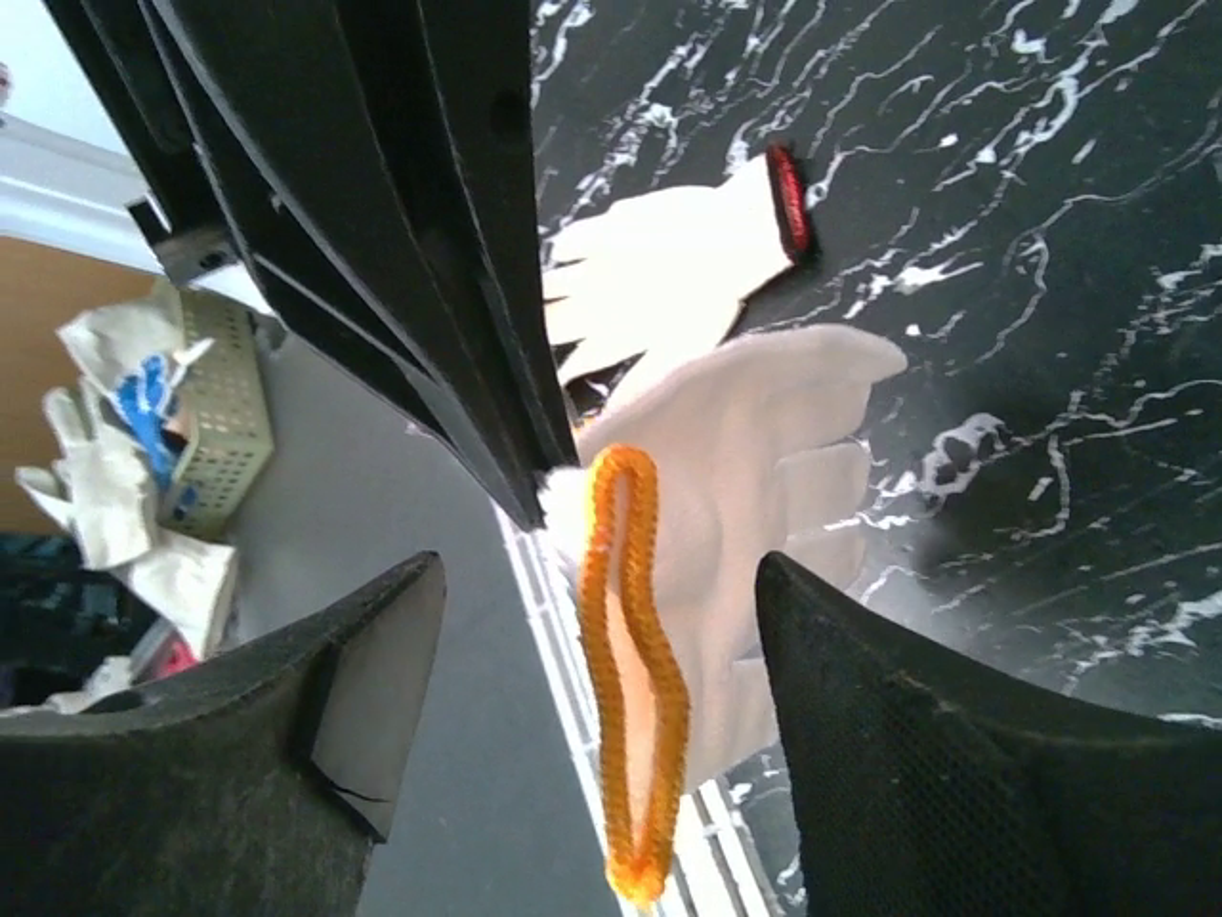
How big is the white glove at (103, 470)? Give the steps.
True size ≈ 19.7 cm
Edges: (84, 386), (125, 563)
Size in the image = √((125 − 84)² + (563 − 386)²) = 182 px
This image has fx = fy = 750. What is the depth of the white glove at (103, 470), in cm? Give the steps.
Distance = focal length × true size ÷ size in the image = 750 × 19.7 ÷ 182 = 81.2 cm
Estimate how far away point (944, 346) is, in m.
0.34
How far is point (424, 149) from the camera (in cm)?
12.7
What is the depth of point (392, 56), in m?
0.12
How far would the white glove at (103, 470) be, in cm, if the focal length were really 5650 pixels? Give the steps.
Distance = focal length × true size ÷ size in the image = 5650 × 19.7 ÷ 182 = 611.6 cm
